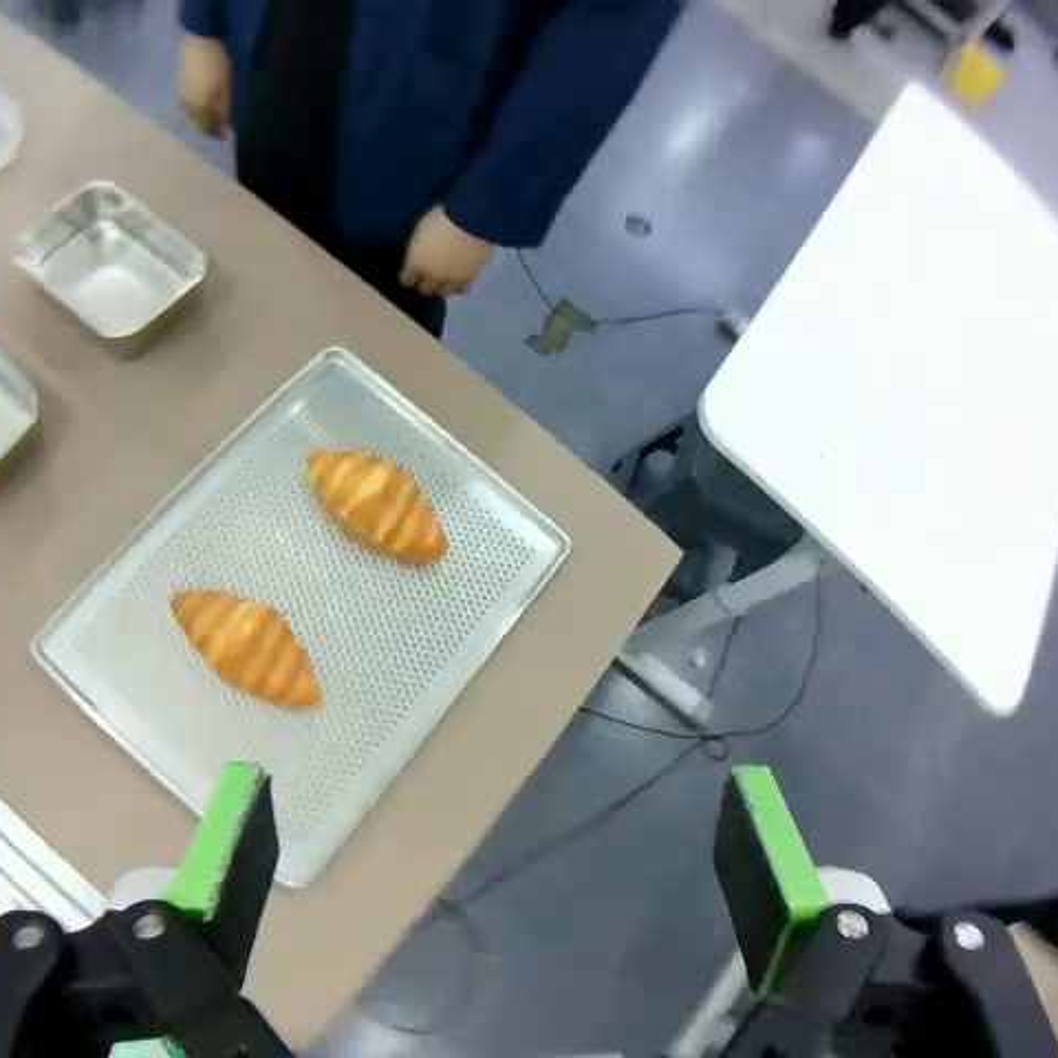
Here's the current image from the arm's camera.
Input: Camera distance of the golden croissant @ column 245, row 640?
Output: The golden croissant @ column 245, row 640 has a depth from the camera of 60.5cm.
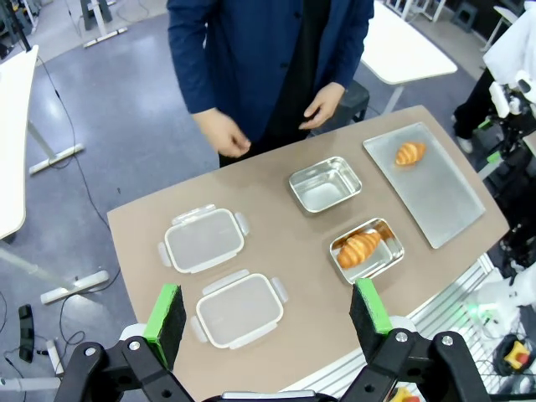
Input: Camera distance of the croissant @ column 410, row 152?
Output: The croissant @ column 410, row 152 has a depth from the camera of 89.3cm.
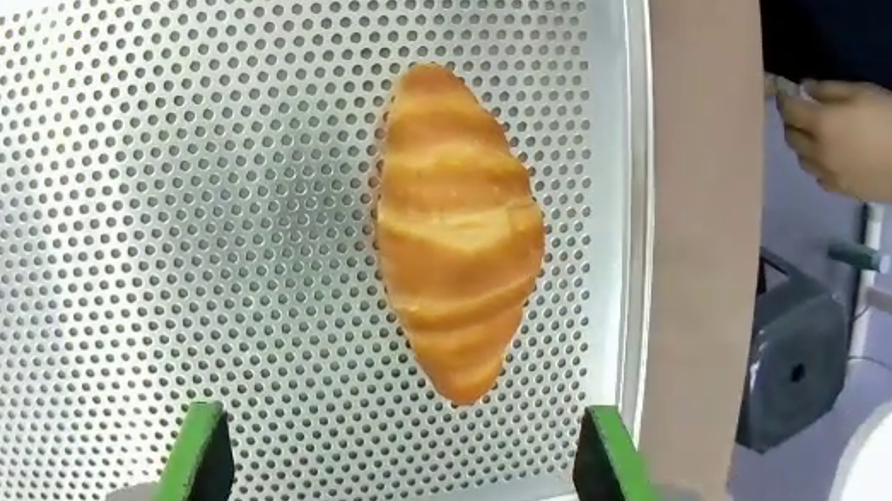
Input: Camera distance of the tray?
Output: The tray has a depth from the camera of 24.7cm.
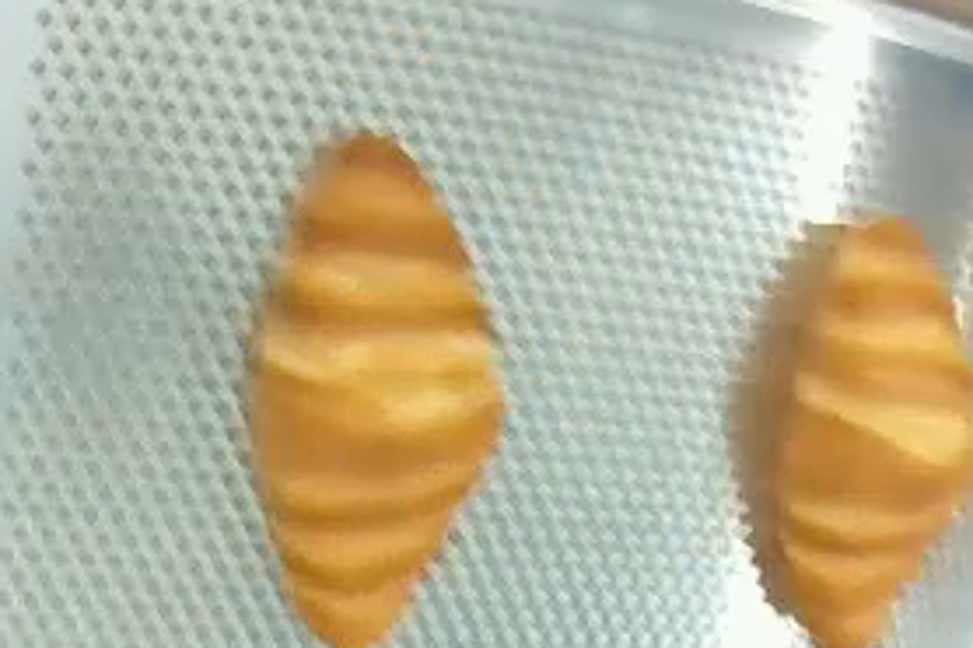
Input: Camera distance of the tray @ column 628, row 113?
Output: The tray @ column 628, row 113 has a depth from the camera of 37.5cm.
